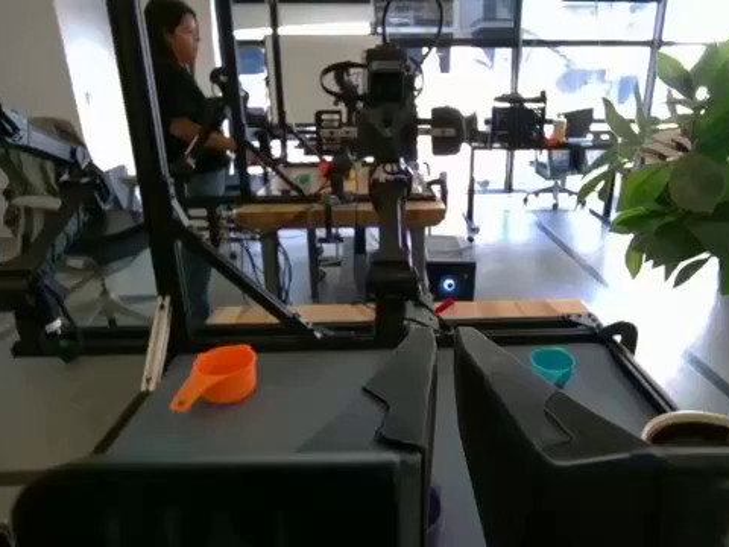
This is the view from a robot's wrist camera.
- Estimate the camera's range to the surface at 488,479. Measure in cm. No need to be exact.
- 8 cm
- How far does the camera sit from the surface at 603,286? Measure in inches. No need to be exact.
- 121 in
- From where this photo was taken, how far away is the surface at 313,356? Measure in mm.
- 830 mm
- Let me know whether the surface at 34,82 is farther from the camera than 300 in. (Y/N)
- N
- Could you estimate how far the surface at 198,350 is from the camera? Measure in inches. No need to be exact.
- 33 in
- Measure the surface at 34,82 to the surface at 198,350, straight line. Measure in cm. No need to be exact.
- 331 cm
